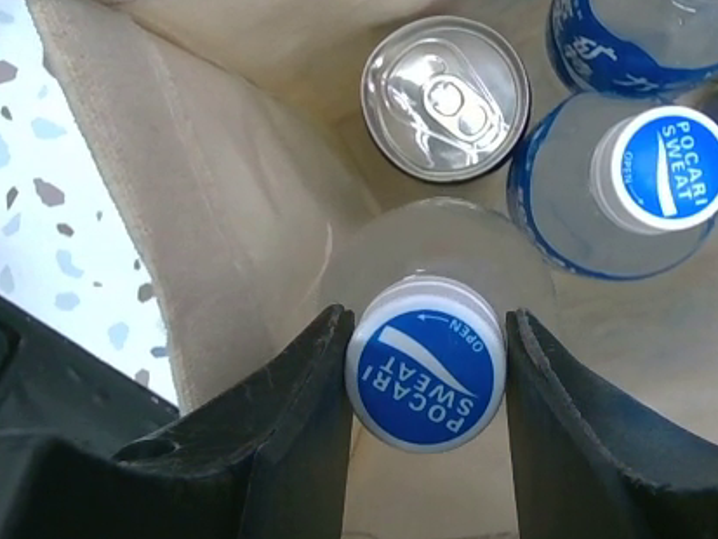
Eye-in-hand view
What's the distance from my viewpoint to the can (centimeters)? If it isn't there, say "None".
Around 21.7 centimeters.
Point to a bottle. If it isn't there, say "None".
(x=423, y=378)
